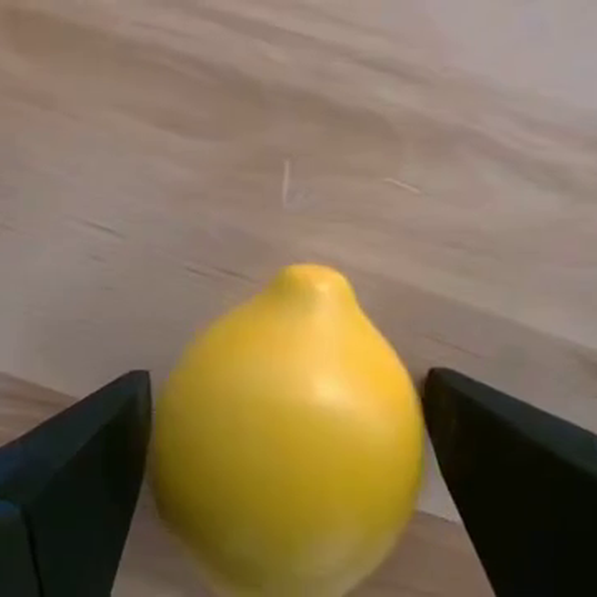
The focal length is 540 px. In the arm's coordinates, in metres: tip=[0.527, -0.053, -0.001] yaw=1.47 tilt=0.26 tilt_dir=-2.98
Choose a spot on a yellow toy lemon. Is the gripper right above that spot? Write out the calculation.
Yellow toy lemon: pixel (289, 446)
Spot straight below the gripper: (299, 395)
Error right in the picture ≈ -0.002 m
Error up in the picture ≈ -0.003 m
Picture right, in the arm's axes = (cos(yaw), sin(yaw)) = (cos(1.47), sin(1.47)) = (0.101, 0.995)
Picture up, in the arm's axes = (-sin(yaw), cos(yaw)) = (-0.995, 0.101)
Move = error right × picture right + error up × picture up = -0.002 × (0.101, 0.995) + (-0.003) × (-0.995, 0.101) = (0.003, -0.002) m
New position = tip + move = (0.527, -0.053) + (0.003, -0.002) = (0.530, -0.055) m
Length of the move = √(0.003² + (-0.002)²) = 0.004 m
Lined up (within 0.02 m)? 0.004 < 0.02, so yes
